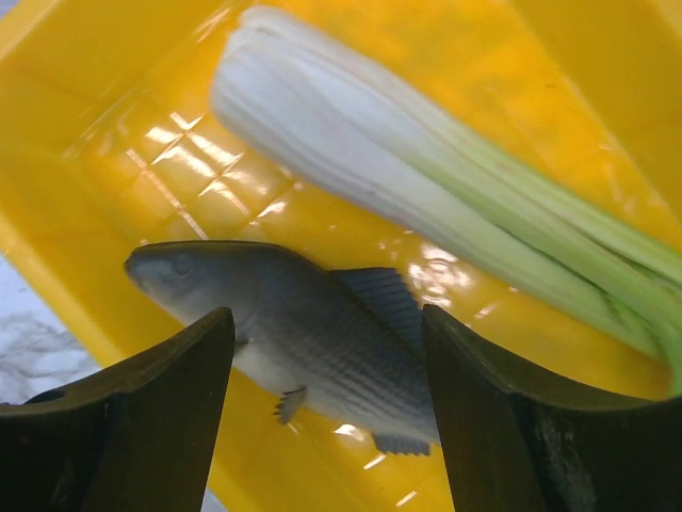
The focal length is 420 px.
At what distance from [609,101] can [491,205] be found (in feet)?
0.25

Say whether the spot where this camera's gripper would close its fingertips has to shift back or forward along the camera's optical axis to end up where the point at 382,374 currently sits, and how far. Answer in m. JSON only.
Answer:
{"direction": "forward", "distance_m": 0.036}

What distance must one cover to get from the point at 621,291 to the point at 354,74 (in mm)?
150

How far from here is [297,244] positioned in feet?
0.70

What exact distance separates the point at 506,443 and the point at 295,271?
0.419 feet

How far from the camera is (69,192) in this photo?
19.6 cm

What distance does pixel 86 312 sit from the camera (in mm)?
160

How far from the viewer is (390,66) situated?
7.91 inches

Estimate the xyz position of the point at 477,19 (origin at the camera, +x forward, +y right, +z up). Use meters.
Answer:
(0.199, 0.064, 0.114)

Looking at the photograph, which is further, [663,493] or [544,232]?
[544,232]

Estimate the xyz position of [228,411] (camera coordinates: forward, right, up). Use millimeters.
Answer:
(179, -49, -65)

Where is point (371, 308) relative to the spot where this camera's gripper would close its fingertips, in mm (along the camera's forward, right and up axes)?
(47, 19, -4)

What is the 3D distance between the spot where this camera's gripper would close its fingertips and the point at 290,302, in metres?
0.03

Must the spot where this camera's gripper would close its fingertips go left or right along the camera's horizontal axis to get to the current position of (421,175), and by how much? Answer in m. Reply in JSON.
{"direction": "right", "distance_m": 0.038}

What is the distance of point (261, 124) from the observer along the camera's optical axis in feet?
0.54

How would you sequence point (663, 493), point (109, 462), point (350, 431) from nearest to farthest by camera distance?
point (663, 493) → point (109, 462) → point (350, 431)

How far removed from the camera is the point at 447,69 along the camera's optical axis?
20.1 centimetres

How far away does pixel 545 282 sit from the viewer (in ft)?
0.62

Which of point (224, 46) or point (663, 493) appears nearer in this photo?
point (663, 493)

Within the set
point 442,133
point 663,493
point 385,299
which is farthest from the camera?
point 385,299

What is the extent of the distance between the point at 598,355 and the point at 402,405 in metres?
0.11

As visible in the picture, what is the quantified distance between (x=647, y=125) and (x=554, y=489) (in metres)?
0.18

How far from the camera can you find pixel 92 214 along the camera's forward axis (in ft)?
0.66

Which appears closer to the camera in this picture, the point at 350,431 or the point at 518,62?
the point at 518,62

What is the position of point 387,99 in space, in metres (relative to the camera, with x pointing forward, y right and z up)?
(0.169, 0.018, 0.064)

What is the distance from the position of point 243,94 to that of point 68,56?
74 mm

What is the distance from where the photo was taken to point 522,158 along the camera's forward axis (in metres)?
0.20
